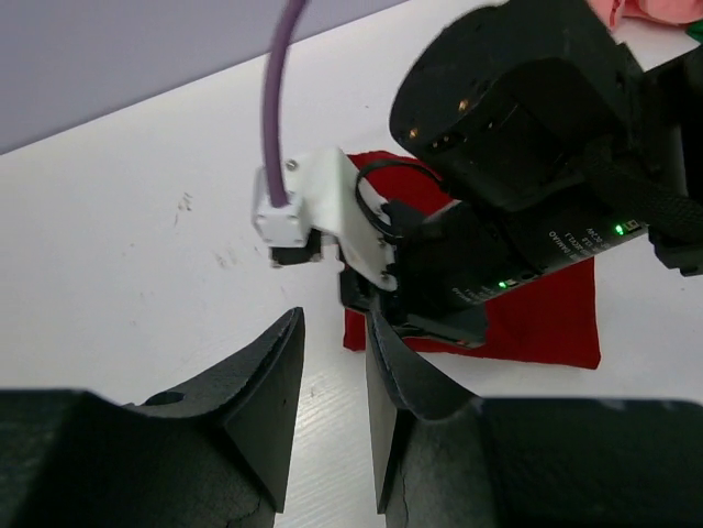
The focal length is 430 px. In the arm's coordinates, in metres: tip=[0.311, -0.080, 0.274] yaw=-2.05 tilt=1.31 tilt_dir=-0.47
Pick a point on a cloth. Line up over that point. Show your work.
Cloth: at (543, 321)
Where the gripper would land: (357, 408)
Gap right in the image ≈ 0.175 m
Gap up in the image ≈ 0.076 m
Image right, in the arm's axes = (cos(yaw), sin(yaw)) = (cos(-2.05), sin(-2.05)) = (-0.461, -0.887)
Image up, in the arm's axes = (-sin(yaw), cos(yaw)) = (0.887, -0.461)
Move = gap right × image right + gap up × image up = 0.175 × (-0.461, -0.887) + 0.076 × (0.887, -0.461) = (-0.013, -0.190) m
New position = tip + move = (0.311, -0.080) + (-0.013, -0.190) = (0.298, -0.270) m
Distance to move = √((-0.013)² + (-0.190)²) = 0.190 m
Lined up already (within 0.02 m)? 0.190 ≥ 0.02, so no
